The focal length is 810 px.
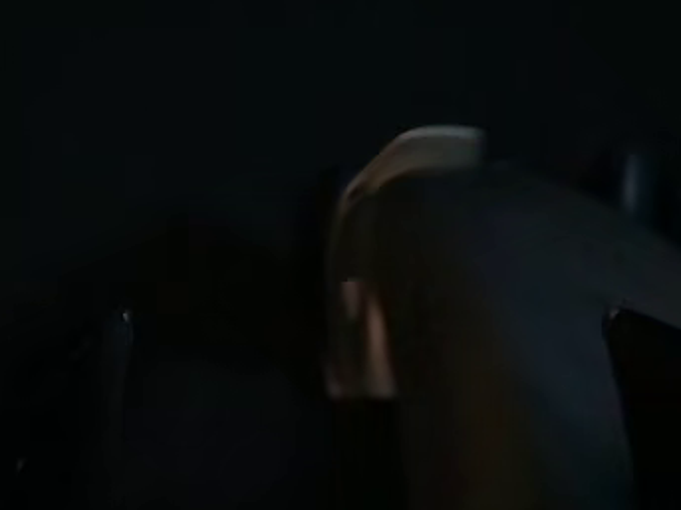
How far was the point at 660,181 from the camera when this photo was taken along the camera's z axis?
2.146 feet

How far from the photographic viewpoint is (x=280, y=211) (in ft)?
2.043

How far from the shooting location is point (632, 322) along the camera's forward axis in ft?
0.360

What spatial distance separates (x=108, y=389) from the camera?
9.8 centimetres
